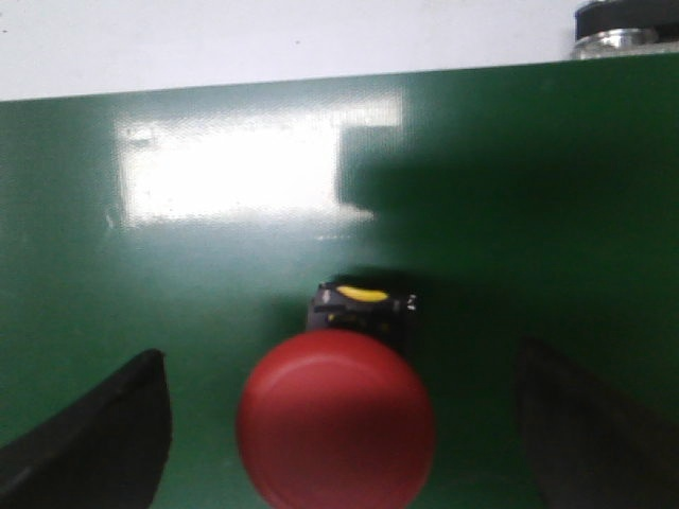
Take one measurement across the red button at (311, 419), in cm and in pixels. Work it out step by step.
Physical size ≈ 4.5 cm
Edges: (238, 419), (433, 419)
Size in pixels = 433 - 238 = 195 px
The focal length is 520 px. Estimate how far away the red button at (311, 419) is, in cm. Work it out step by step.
Distance = focal length * physical size / size in pixels = 520 * 4.5 / 195 = 12.0 cm
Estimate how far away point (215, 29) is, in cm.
24.7
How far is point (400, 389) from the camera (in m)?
0.12
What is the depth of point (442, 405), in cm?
17.2
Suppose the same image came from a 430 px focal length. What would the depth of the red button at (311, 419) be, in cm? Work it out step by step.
Distance = focal length * physical size / size in pixels = 430 * 4.5 / 195 = 9.9 cm
